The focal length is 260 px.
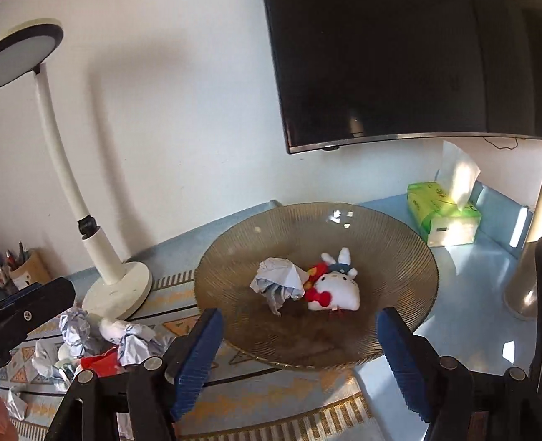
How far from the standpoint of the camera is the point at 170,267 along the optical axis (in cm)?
44.1

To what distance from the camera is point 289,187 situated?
47.6cm

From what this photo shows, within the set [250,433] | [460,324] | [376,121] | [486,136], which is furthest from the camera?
[486,136]

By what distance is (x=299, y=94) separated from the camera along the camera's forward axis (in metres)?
0.308

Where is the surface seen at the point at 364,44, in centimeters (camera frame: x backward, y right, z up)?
(-28.1, 12.0, 25.1)

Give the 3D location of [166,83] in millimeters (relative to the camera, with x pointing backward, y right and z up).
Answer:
(-355, -175, 225)

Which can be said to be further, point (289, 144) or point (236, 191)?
point (236, 191)

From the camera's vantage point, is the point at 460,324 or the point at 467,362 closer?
the point at 467,362

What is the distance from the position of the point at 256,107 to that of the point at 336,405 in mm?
426

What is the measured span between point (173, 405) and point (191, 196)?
42.1 cm

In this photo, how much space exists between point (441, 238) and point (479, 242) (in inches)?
3.41

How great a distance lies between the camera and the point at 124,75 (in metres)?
0.330

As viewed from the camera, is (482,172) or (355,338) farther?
(482,172)

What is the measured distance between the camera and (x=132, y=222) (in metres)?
0.449

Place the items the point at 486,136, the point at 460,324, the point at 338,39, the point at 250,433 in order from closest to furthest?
the point at 250,433
the point at 460,324
the point at 338,39
the point at 486,136

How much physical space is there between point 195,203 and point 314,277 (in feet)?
0.868

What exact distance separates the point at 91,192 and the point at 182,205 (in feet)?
0.624

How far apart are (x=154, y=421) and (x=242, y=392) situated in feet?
0.703

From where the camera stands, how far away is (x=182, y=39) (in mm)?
324

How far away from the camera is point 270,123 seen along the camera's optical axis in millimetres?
417

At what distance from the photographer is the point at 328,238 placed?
36.5 centimetres

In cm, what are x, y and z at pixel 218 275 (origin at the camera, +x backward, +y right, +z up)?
(-30.5, -6.5, -6.6)

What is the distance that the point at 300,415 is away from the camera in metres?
0.189
